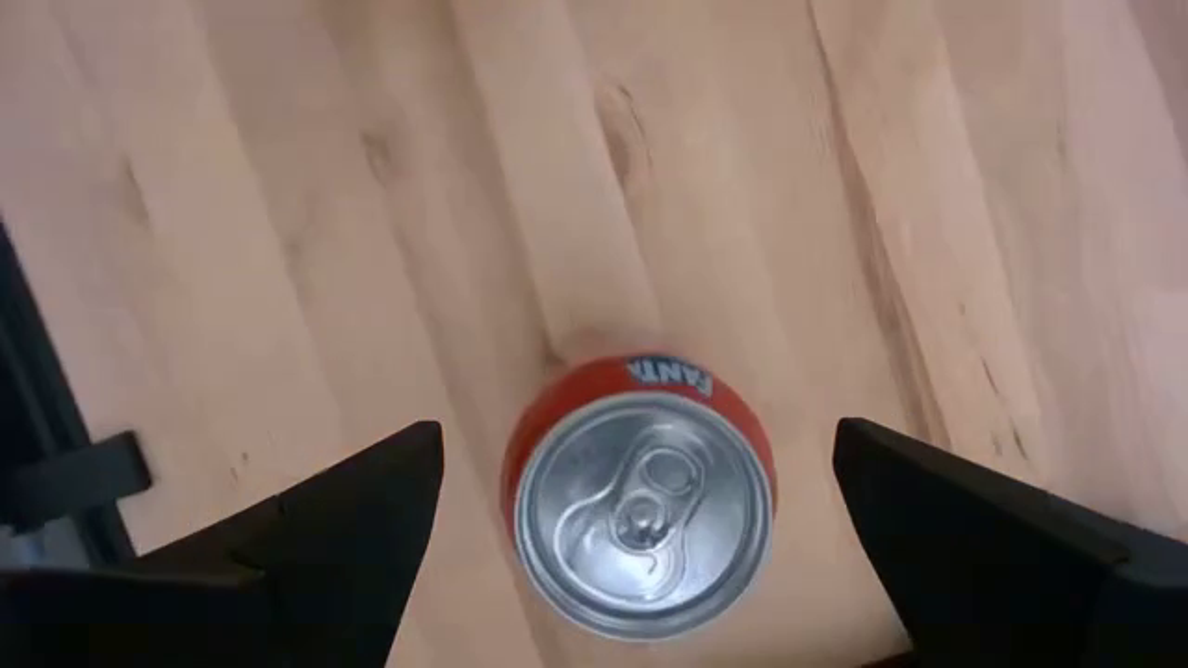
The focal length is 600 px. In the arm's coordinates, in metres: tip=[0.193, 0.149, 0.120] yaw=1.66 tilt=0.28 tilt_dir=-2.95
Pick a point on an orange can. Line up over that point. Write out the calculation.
Orange can: pixel (641, 505)
Where the gripper would land: (645, 428)
Gap right in the picture ≈ 0.000 m
Gap up in the picture ≈ -0.015 m
Picture right, in the arm's axes = (cos(yaw), sin(yaw)) = (cos(1.66), sin(1.66)) = (-0.089, 0.996)
Picture up, in the arm's axes = (-sin(yaw), cos(yaw)) = (-0.996, -0.089)
Move = gap right × picture right + gap up × picture up = 0.000 × (-0.089, 0.996) + (-0.015) × (-0.996, -0.089) = (0.015, 0.001) m
Goal = tip + move = (0.193, 0.149) + (0.015, 0.001) = (0.208, 0.150) m
Distance to move = √(0.015² + 0.001²) = 0.015 m
Lined up before moving (within 0.02 m)? 0.015 < 0.02, so yes
